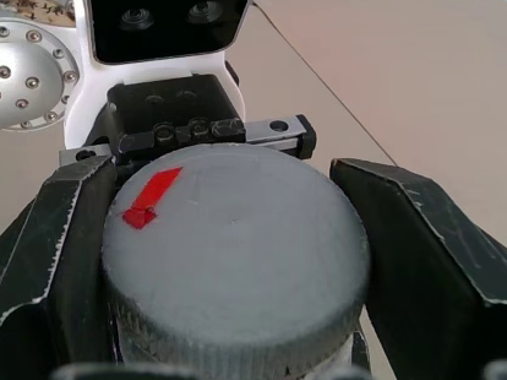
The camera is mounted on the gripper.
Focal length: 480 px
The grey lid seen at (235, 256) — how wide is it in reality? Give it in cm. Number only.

4.3

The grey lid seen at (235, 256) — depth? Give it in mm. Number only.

78

